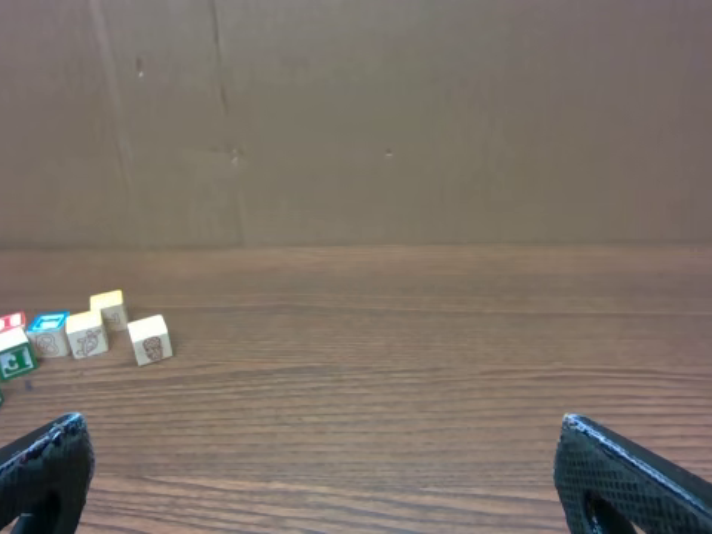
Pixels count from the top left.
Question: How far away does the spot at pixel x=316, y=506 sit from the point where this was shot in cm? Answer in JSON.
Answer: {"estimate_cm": 28.9}

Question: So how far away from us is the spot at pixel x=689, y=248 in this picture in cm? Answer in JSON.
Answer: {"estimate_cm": 60.5}

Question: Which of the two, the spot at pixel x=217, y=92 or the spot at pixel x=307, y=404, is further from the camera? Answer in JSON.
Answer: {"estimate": "spot at pixel x=217, y=92"}

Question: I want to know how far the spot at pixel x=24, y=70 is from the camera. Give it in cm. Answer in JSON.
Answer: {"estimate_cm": 55.5}

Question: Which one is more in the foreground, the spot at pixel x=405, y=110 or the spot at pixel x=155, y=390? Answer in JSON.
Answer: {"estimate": "spot at pixel x=155, y=390"}

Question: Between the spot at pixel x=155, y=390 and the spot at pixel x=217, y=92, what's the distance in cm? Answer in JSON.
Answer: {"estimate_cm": 35.6}

